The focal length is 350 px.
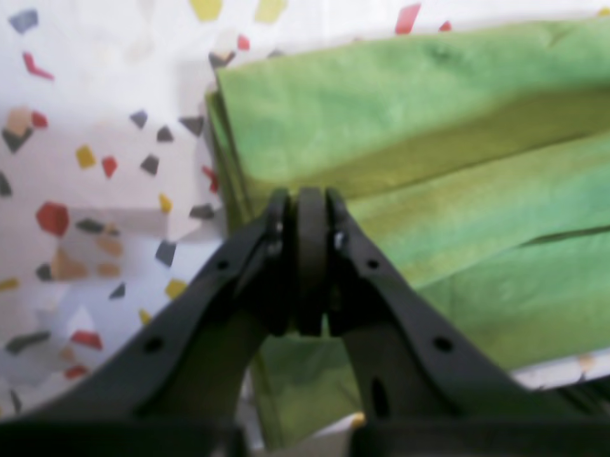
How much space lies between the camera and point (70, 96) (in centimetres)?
13.4

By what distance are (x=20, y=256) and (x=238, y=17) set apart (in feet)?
0.447

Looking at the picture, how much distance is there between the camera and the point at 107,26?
12.9 centimetres

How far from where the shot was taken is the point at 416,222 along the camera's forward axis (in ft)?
0.481

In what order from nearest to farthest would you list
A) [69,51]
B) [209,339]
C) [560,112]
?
[209,339]
[69,51]
[560,112]

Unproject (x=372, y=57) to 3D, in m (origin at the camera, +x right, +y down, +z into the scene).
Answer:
(0.027, -0.069, 0.140)

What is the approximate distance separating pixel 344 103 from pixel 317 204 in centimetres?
5.5

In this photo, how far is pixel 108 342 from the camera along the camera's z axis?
0.165 m

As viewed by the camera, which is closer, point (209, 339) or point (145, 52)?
point (209, 339)

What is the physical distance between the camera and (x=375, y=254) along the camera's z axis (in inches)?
3.63

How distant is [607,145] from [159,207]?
213mm

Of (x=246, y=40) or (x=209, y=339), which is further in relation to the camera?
(x=246, y=40)

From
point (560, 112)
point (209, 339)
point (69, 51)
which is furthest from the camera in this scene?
point (560, 112)

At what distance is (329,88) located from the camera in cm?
13.6

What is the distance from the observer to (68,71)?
13.1 centimetres

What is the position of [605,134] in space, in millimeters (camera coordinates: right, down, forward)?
(146, -46, 168)

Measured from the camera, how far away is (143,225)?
0.153 meters

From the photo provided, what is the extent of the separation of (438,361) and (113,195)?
14.1cm

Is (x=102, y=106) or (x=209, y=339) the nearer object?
(x=209, y=339)

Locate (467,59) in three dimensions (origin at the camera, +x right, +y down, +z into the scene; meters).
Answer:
(0.070, -0.072, 0.148)

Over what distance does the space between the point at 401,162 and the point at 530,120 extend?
71 millimetres

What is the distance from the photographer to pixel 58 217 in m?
0.146

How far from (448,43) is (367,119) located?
0.156 ft
